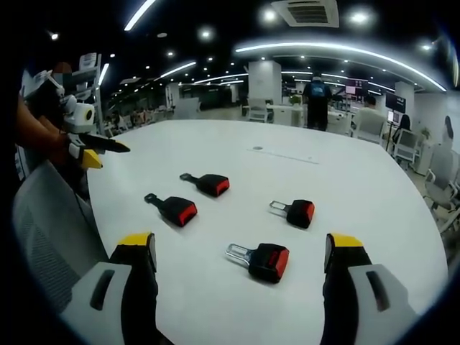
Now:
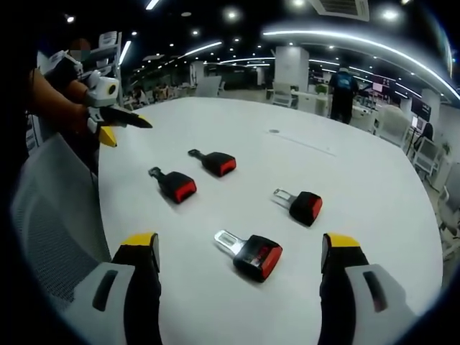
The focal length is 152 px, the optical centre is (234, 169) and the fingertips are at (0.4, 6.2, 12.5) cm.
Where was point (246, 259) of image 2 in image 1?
[259, 264]
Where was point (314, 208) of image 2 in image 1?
[308, 212]
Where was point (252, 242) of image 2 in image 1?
[262, 249]
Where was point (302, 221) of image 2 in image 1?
[300, 225]
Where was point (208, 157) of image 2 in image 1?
[201, 179]
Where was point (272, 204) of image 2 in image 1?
[269, 215]
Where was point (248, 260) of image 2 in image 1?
[262, 265]
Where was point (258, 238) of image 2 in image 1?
[266, 245]
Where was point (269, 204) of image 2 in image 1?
[267, 215]
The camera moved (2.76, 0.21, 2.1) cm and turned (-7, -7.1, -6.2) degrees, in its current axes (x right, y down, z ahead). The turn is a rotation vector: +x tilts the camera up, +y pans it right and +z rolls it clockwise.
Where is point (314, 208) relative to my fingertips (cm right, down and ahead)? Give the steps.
In image 1: (308, 212)
Lens distortion: too large to triangulate
Depth ≈ 20.7 cm
Right of the camera ≈ 12.3 cm
Down from the camera ≈ 6.0 cm
From the fingertips = (right, down, depth) - fingertips = (12.3, 6.0, 20.7) - (0.4, 6.2, 12.5) = (11.9, -0.2, 8.2) cm
Would the fingertips close on that exact spot? no
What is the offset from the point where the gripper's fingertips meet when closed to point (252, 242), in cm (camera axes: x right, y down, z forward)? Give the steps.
In image 1: (262, 249)
Lens distortion: noticeable, but triangulation still works here
With the camera's turn undone = (262, 249) rotated by (7, 7.1, 6.2) degrees = (272, 232)
Parallax in x = 272 - 252 = 20 px
Pixels from centre = 272 - 234 = 38 px
Depth = (focal length × move right - pixels from centre × move ahead) / parallax = (152 × 2.76 - 38 × 2.1) / 20 = (419.52 - 79.8) / 20 = 339.72 / 20 = 17.0 cm
Right of the camera ≈ 2.2 cm
Down from the camera ≈ 8.9 cm
From the fingertips = (right, down, depth) - fingertips = (2.2, 8.9, 17.0) - (0.4, 6.2, 12.5) = (1.8, 2.7, 4.5) cm
Would the fingertips close on that exact spot? no
